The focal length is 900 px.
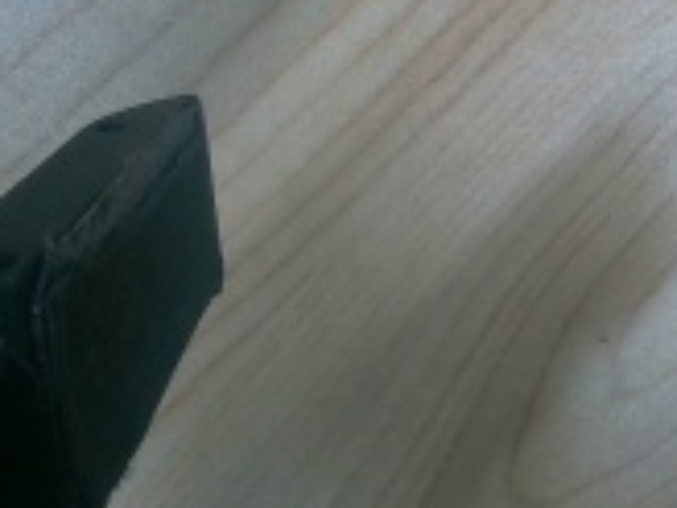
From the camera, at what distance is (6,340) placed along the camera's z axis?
0.073 m

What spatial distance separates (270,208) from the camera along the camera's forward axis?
0.127m

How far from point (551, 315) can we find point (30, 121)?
7.6 cm

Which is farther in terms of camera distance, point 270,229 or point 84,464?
point 270,229

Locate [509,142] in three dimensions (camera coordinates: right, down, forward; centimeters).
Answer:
(2.4, -1.6, 12.5)

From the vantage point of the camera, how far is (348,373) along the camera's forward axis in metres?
0.129

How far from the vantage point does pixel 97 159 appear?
0.091 meters

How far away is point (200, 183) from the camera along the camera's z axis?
102 mm

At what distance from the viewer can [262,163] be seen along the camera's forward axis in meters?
0.126

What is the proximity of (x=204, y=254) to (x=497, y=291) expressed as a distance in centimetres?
4.4

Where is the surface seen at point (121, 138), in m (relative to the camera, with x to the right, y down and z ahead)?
(-0.022, -0.012, 0.096)

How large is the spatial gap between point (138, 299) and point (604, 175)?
69 mm

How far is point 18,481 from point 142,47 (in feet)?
0.215

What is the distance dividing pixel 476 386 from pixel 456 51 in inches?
1.88

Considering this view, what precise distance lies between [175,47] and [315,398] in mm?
52

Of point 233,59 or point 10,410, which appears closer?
point 10,410

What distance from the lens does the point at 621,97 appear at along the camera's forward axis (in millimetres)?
124

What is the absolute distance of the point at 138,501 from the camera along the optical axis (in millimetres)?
131

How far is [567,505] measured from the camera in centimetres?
13.0

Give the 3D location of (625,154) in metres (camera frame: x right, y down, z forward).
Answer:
(0.042, -0.014, 0.125)

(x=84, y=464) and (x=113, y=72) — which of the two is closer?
(x=84, y=464)
